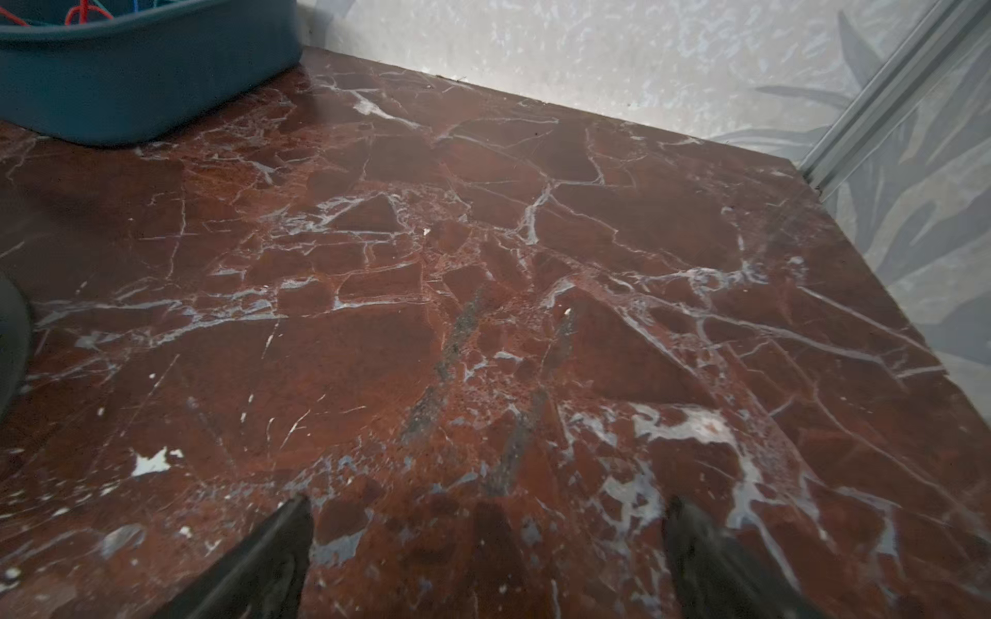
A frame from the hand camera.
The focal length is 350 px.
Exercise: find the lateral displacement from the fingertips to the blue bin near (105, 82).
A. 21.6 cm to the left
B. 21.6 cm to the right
A.
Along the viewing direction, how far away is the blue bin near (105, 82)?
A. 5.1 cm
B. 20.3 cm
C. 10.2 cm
B.
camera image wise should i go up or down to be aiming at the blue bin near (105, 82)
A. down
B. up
B.
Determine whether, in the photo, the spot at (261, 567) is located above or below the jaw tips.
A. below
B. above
A.
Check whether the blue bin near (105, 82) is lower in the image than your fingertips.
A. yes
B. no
B.
